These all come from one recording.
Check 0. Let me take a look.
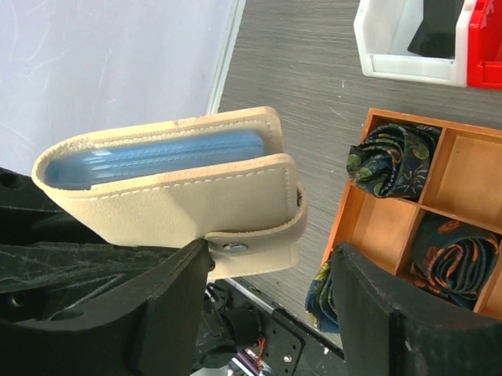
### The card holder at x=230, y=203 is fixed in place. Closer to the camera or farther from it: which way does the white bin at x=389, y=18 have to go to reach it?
closer

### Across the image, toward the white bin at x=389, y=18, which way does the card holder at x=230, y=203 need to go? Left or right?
right

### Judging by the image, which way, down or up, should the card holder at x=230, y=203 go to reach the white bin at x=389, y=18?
up

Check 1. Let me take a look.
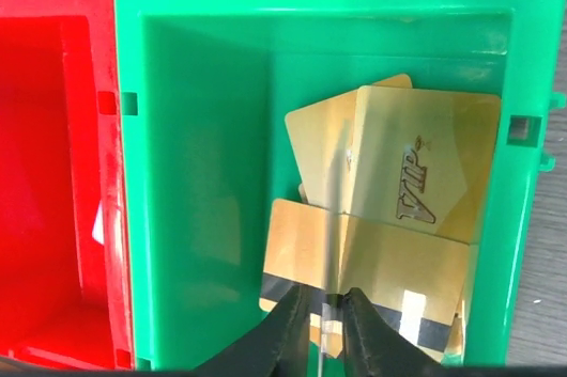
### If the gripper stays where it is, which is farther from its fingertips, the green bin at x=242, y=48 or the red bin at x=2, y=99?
red bin

